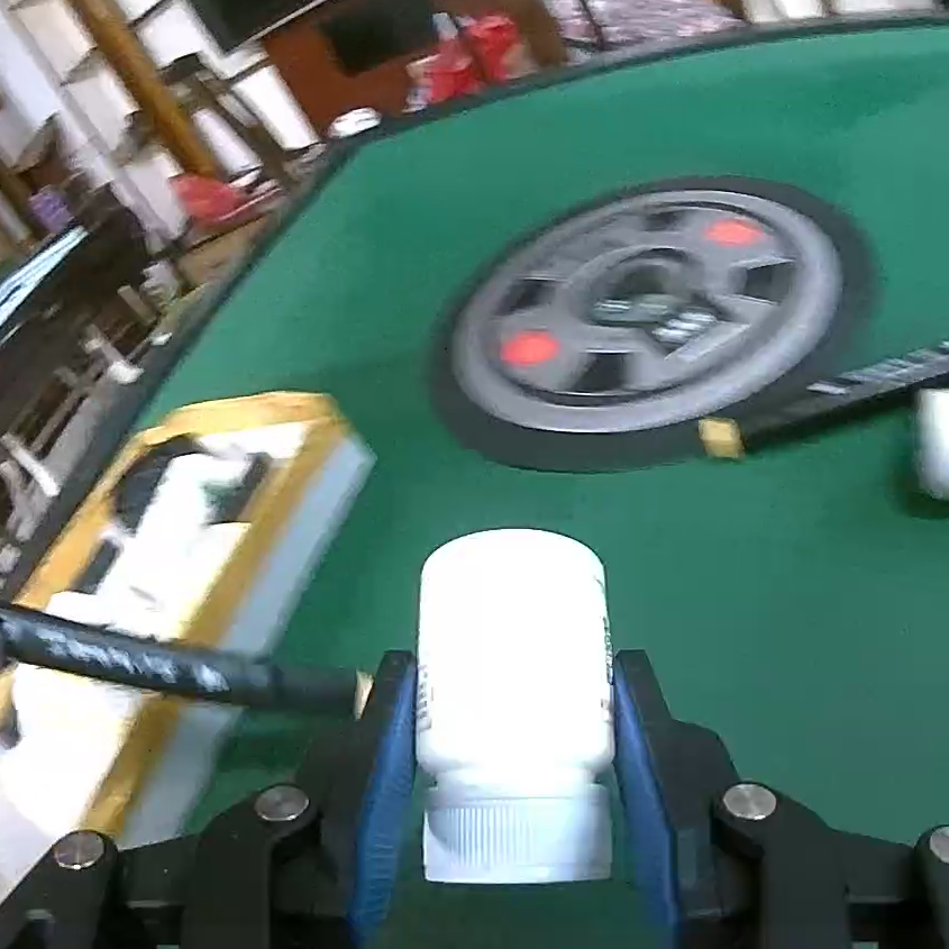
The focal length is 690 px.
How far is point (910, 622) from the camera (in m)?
0.179
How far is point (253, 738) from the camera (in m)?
0.249
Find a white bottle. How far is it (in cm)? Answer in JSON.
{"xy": [516, 655], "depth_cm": 10.4}
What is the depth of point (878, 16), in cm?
47.1
